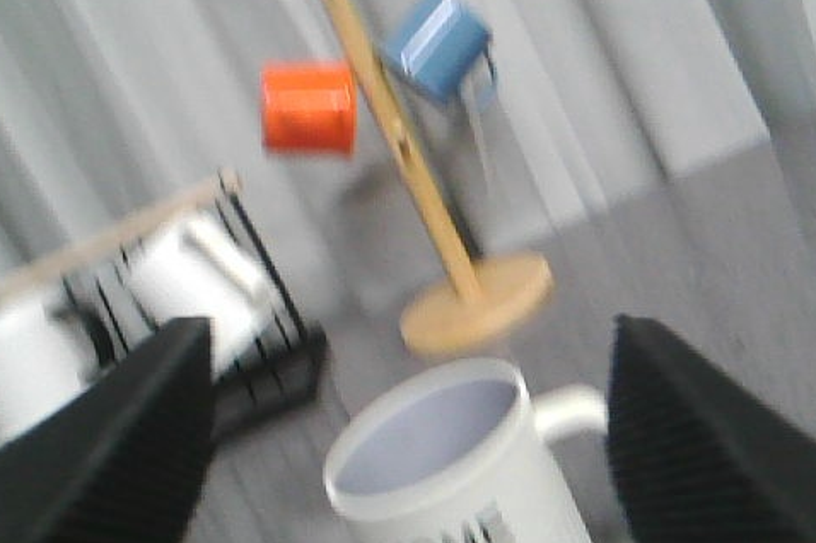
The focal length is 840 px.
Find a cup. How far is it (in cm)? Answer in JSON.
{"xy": [446, 484], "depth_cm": 28.1}
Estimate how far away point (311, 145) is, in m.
0.64
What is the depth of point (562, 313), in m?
0.60
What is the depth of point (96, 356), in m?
0.69
